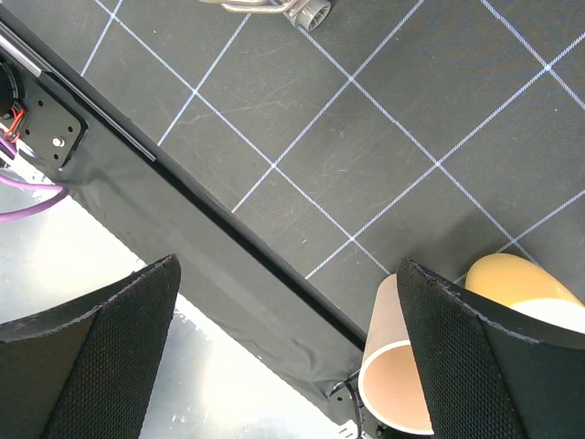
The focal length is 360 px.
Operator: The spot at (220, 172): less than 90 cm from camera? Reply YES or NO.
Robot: YES
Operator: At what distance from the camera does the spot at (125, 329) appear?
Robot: around 0.102 m
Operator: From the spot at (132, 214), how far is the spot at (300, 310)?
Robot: around 0.221 m
